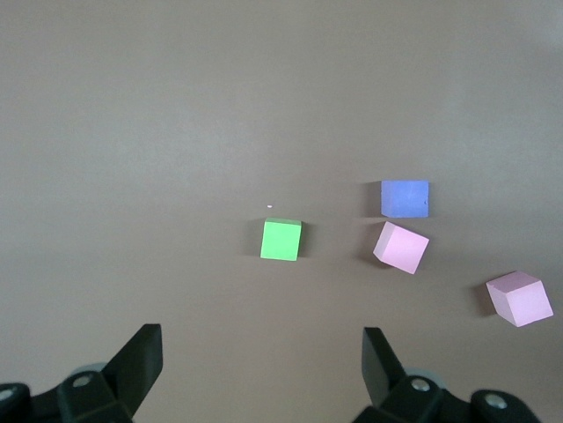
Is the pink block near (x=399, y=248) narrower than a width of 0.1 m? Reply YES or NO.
YES

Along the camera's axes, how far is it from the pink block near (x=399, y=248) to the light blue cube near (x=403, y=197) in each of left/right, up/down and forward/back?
right: 0.003 m / up: 0.082 m / back: 0.007 m

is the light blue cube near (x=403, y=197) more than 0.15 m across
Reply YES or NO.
NO

